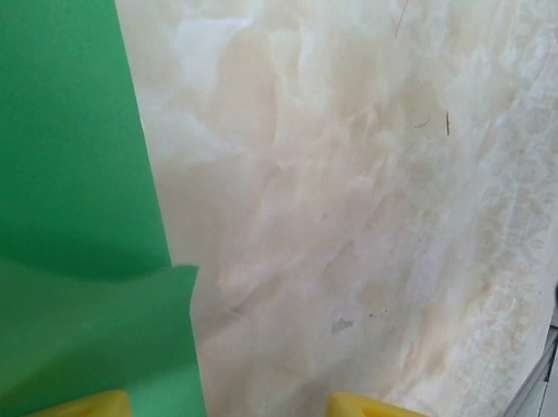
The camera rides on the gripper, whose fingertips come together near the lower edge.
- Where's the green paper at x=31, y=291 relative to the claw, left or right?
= left
